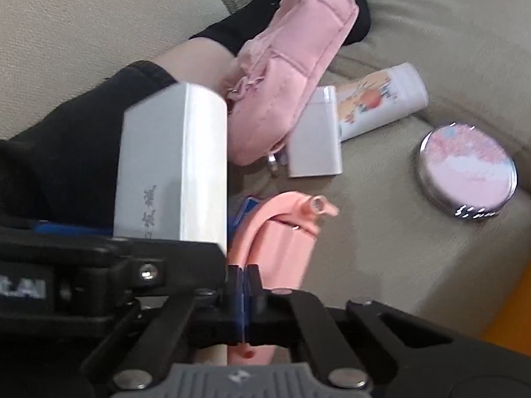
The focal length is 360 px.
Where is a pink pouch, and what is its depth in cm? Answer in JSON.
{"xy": [284, 62], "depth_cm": 17.8}
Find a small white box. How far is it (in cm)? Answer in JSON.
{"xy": [314, 153], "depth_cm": 21.1}
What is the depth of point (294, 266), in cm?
19.5
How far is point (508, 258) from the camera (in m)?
0.17
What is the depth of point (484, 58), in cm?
23.5
